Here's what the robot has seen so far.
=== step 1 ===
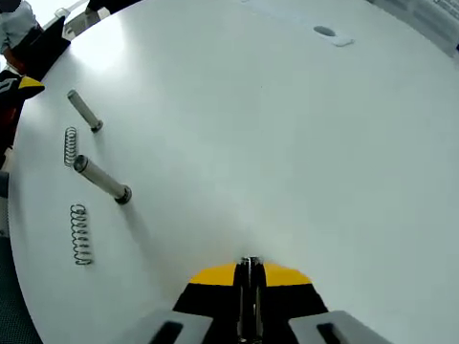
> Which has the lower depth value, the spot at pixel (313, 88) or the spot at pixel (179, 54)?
the spot at pixel (313, 88)
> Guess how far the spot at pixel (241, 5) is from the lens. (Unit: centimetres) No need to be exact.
32 cm
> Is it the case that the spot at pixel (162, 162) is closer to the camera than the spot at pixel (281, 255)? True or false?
false
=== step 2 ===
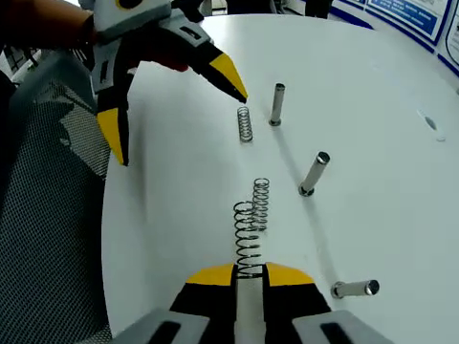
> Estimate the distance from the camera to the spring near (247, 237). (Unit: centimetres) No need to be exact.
17 cm
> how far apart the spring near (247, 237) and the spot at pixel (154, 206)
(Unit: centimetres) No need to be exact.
10 cm
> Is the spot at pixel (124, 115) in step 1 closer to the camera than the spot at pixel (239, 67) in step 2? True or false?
true
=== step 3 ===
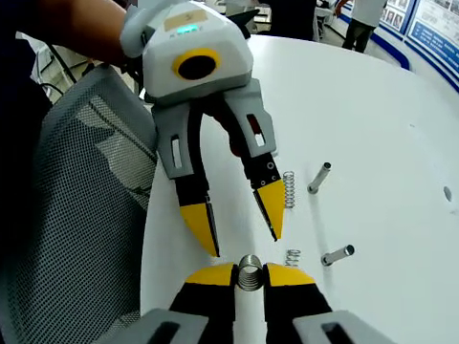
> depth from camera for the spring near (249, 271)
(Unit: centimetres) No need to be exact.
11 cm
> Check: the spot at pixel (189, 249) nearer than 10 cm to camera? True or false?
false
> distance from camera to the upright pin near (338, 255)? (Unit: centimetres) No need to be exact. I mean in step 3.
18 cm
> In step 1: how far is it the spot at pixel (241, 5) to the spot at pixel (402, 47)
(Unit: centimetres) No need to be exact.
37 cm
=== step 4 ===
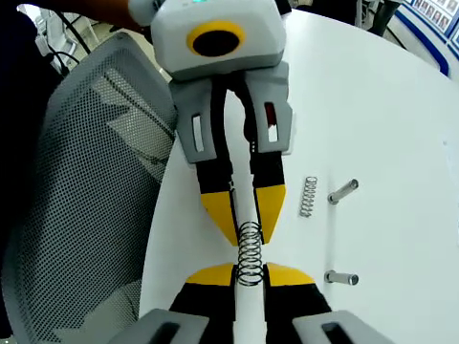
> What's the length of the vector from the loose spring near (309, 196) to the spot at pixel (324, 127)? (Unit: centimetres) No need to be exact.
12 cm
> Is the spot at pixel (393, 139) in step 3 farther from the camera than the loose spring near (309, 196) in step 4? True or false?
true
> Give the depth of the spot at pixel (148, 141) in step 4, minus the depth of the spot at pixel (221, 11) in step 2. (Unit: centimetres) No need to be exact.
-277 cm
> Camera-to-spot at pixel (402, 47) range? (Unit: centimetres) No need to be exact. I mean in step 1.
25 cm
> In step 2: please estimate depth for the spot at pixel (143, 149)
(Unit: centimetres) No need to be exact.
24 cm
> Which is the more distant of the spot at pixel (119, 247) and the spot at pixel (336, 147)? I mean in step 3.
the spot at pixel (336, 147)
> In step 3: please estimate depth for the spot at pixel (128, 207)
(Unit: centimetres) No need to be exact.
26 cm
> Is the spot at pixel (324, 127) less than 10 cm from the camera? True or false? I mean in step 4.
false
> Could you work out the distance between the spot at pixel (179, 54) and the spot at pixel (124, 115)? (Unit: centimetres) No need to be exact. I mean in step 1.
12 cm
